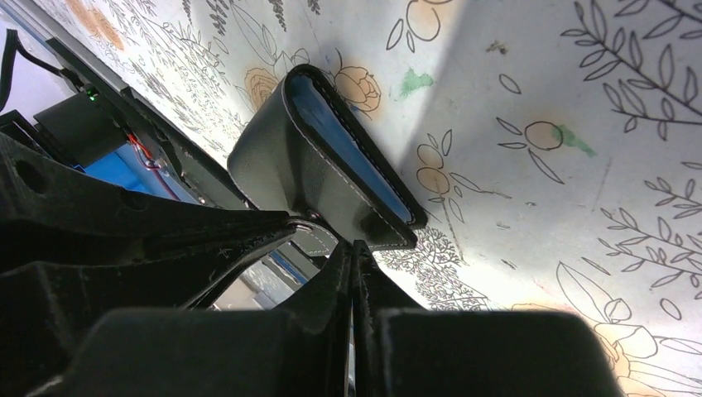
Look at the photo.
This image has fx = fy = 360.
[request] So how much further back is pixel (89, 112) than pixel (98, 48), then? Report lengths in cm. Number only.
[reply] 5.8
[request] For pixel (161, 100) and pixel (670, 343), whose distance to the camera is larger?
[reply] pixel (161, 100)
[request] Which one is deeper in the image, pixel (582, 311) or pixel (195, 68)?
[reply] pixel (195, 68)
[request] How far off is pixel (167, 227) from whoever took this picture? Report lengths in cm. Number only.
[reply] 11.2
[request] How far is pixel (161, 100) located from pixel (98, 48)? Report lengths in cm. Number only.
[reply] 8.5
